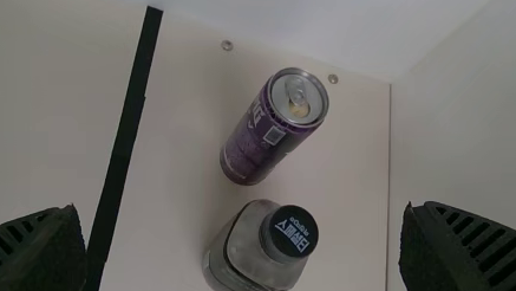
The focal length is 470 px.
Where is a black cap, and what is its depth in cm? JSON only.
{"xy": [292, 226], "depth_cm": 32.5}
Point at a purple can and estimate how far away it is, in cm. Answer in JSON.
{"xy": [289, 108], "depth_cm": 37.3}
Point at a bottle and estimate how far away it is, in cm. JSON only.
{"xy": [258, 256], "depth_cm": 33.9}
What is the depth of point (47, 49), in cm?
47.0
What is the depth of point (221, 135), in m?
0.509
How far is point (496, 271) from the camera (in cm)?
8.4
